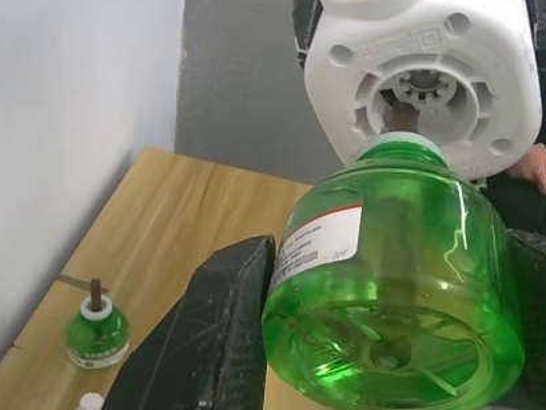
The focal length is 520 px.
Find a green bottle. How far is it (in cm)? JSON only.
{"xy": [390, 321], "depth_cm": 7.8}
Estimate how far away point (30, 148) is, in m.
0.368
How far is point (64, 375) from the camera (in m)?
0.378
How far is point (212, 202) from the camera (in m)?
0.565
